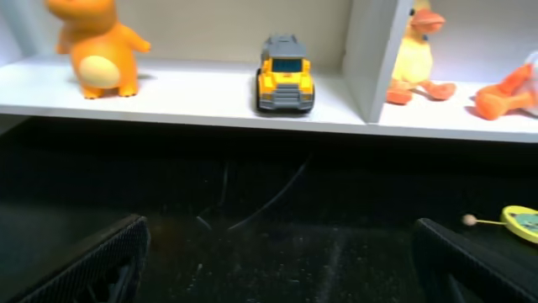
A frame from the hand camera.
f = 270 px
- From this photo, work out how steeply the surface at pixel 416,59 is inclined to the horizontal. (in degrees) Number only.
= 64
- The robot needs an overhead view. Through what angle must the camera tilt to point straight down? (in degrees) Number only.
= 55
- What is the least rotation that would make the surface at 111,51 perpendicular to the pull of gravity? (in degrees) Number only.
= 79
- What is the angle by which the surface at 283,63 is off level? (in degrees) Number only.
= 89
